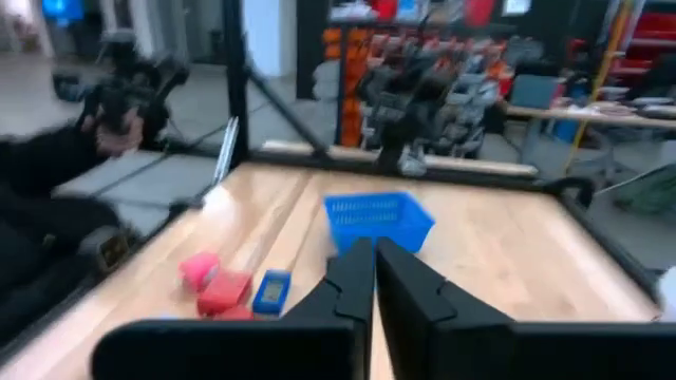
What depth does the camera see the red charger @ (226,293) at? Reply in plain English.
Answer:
39.4cm or so.
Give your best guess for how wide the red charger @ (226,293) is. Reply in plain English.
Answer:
5.7cm
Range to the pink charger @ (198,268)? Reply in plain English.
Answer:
About 42.6cm from the camera.
